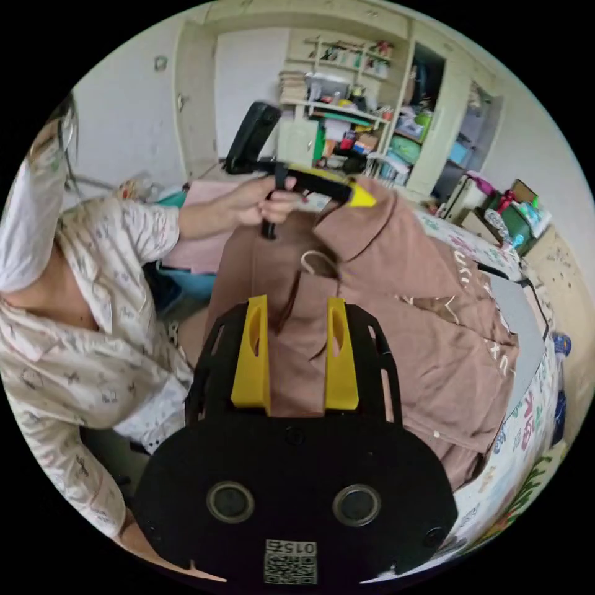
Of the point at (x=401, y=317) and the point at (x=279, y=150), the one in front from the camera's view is the point at (x=401, y=317).
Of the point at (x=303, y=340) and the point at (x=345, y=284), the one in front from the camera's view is the point at (x=303, y=340).
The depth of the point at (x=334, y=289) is 39 centimeters.
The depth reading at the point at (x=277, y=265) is 41 centimeters.
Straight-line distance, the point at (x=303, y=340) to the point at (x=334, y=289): 14 centimeters.
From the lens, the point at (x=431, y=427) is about 23 centimeters away.
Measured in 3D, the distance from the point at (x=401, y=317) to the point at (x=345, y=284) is 15 centimeters.
